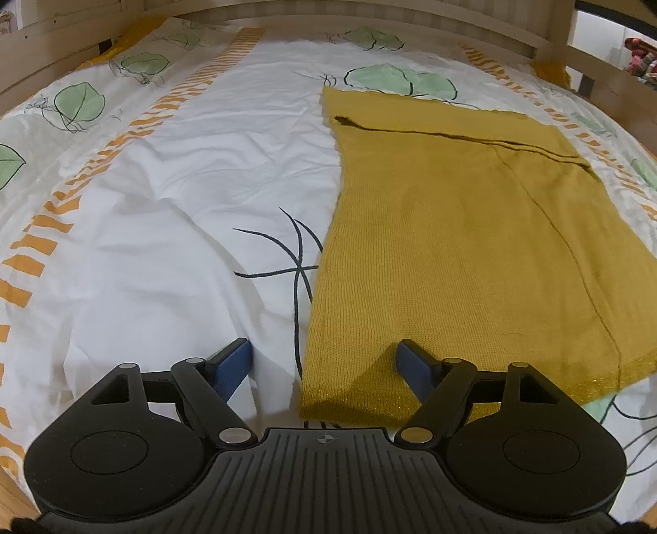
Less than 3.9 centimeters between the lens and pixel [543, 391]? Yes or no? no
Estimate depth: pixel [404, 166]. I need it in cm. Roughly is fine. It's about 28 centimeters away.
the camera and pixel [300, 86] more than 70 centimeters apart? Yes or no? no
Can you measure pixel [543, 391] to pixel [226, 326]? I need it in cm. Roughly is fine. Straight line: 14 centimeters.
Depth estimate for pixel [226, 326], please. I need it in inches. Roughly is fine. Somewhere near 6 inches.
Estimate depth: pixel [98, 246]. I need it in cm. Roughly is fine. 18 centimeters or so.
